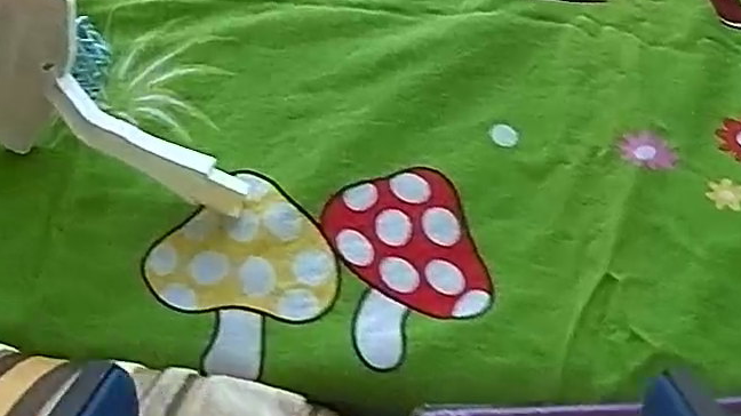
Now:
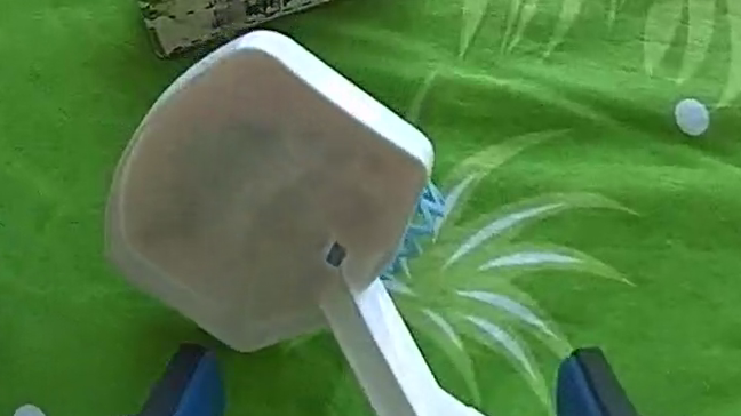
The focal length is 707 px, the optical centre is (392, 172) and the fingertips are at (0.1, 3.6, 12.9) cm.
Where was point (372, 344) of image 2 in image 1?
[71, 104]
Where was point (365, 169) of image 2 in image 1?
[51, 13]
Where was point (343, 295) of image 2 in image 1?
[54, 86]
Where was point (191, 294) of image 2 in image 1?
out of view
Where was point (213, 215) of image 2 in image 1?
out of view
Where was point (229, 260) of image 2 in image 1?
[6, 98]
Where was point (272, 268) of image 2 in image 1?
[26, 92]
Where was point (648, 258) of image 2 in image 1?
[245, 59]
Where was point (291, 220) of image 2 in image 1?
[27, 59]
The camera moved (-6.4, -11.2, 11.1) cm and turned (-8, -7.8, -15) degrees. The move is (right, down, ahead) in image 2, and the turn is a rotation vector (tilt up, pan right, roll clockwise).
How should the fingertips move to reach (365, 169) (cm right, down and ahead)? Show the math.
Match in image 1: (51, 13)
Lens distortion: too large to triangulate
Depth ≈ 11.2 cm
Right of the camera = (x - centre x) * depth / focal length = (365 - 392) * 11.2 / 707 = -0.4 cm
Down from the camera = (y - centre y) * depth / focal length = (169 - 172) * 11.2 / 707 = 0.0 cm
Offset = (right, down, depth) - fingertips = (-0.4, 0.0, 11.2) - (0.1, 3.6, 12.9) = (-0.5, -3.6, -1.7) cm
Would the fingertips close on that exact spot? no
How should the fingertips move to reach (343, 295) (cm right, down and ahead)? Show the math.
Match in image 1: (54, 86)
Lens distortion: too large to triangulate
Depth ≈ 12.4 cm
Right of the camera = (x - centre x) * depth / focal length = (343 - 392) * 12.4 / 707 = -0.9 cm
Down from the camera = (y - centre y) * depth / focal length = (295 - 172) * 12.4 / 707 = 2.2 cm
Offset = (right, down, depth) - fingertips = (-0.9, 2.2, 12.4) - (0.1, 3.6, 12.9) = (-1.0, -1.4, -0.5) cm
Would the fingertips close on that exact spot? maybe
